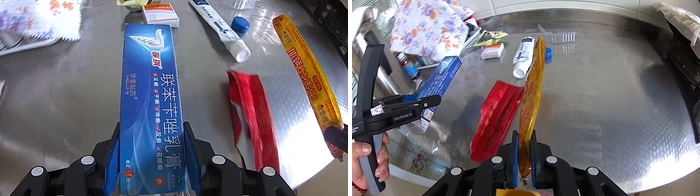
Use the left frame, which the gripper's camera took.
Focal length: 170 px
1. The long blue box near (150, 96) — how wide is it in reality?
0.038 meters
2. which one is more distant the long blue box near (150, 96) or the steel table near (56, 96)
the steel table
